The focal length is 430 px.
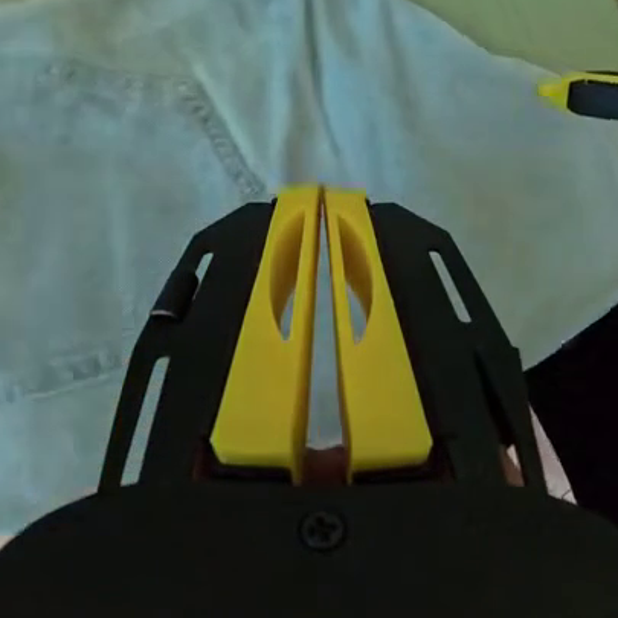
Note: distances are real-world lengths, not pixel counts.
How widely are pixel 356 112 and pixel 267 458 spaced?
324 millimetres

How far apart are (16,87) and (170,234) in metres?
0.145

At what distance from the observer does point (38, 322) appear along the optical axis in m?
0.224

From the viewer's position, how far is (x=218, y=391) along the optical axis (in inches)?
3.02

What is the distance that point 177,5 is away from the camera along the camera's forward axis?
0.270m

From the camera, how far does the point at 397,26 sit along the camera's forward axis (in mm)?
350

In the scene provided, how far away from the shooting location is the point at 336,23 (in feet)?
1.077

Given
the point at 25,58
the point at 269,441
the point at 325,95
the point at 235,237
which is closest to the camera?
the point at 269,441

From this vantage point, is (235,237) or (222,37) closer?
(235,237)

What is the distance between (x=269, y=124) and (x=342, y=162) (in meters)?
0.065

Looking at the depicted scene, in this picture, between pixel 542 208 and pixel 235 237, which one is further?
pixel 542 208

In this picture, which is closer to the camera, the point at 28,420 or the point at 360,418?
the point at 360,418

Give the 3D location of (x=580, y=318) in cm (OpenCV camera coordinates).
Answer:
(28.8, 2.2, 40.9)

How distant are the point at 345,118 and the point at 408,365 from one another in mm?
299

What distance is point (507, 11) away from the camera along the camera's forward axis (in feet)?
1.520

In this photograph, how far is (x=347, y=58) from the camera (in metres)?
0.330

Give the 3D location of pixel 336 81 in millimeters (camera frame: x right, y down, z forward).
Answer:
(23, -190, 327)

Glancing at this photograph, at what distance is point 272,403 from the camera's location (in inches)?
2.96

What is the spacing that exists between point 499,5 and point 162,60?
0.484 metres

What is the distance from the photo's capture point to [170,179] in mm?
260

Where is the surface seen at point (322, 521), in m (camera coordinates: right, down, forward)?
(0.002, 0.030, 0.058)

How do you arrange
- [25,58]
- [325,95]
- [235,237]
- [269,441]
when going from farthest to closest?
[325,95]
[25,58]
[235,237]
[269,441]

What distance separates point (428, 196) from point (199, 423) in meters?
0.321
